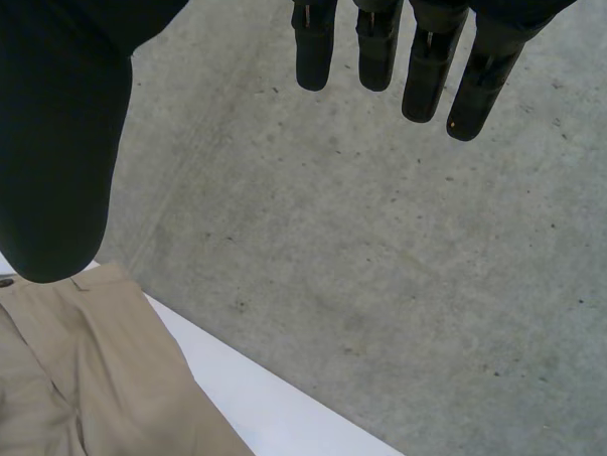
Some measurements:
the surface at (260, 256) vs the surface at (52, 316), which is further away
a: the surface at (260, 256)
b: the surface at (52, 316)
a
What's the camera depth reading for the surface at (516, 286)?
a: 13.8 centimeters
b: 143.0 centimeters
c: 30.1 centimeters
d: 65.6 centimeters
d
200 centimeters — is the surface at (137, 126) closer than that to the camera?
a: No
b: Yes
b
